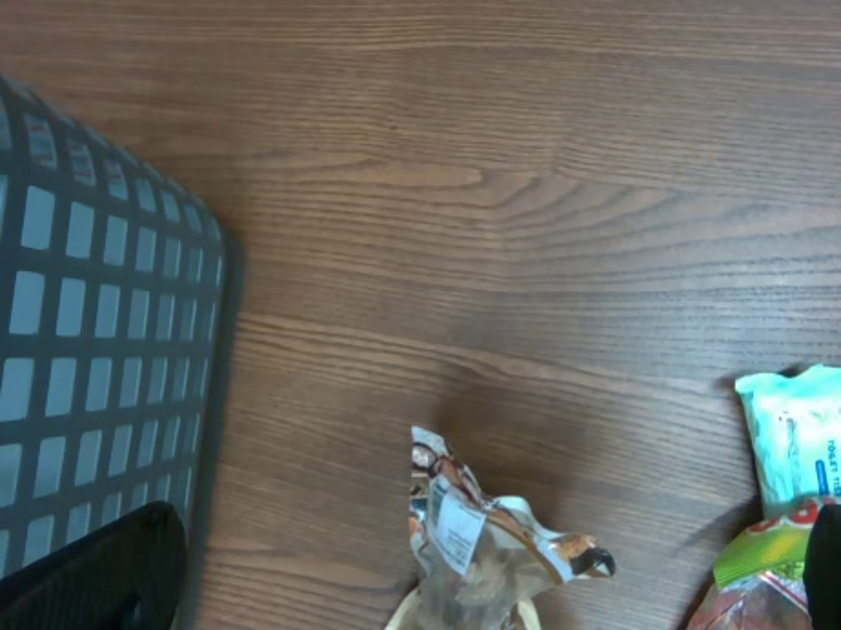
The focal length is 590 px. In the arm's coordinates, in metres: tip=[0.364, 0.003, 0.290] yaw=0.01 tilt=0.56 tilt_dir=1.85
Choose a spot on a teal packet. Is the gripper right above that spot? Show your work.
Teal packet: pixel (818, 410)
Where the gripper would land: (559, 420)
Error right in the picture ≈ 0.144 m
Error up in the picture ≈ 0.011 m
Picture right, in the arm's axes = (cos(yaw), sin(yaw)) = (cos(0.01), sin(0.01)) = (1.000, 0.010)
Picture up, in the arm's axes = (-sin(yaw), cos(yaw)) = (-0.010, 1.000)
Move = error right × picture right + error up × picture up = 0.144 × (1.000, 0.010) + 0.011 × (-0.010, 1.000) = (0.144, 0.012) m
New position = tip + move = (0.364, 0.003) + (0.144, 0.012) = (0.508, 0.015) m
Length of the move = √(0.144² + 0.012²) = 0.144 m
Lined up (within 0.02 m)? 0.144 ≥ 0.02, so no
